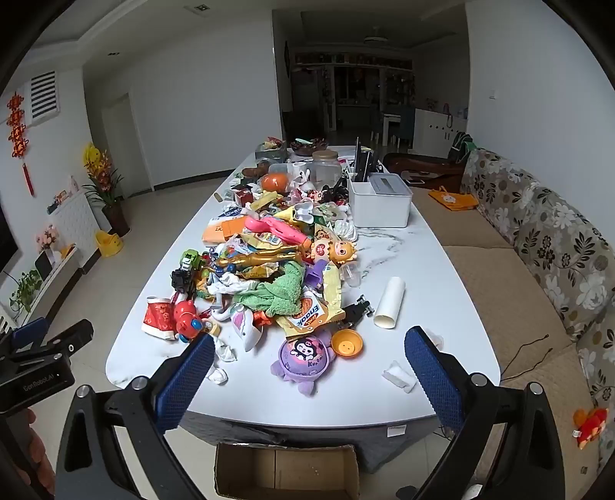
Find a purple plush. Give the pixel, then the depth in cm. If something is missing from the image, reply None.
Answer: (x=304, y=360), 30.9 cm
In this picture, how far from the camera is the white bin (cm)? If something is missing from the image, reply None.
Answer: 59.7
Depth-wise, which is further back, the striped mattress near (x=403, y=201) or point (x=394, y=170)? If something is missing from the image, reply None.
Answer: None
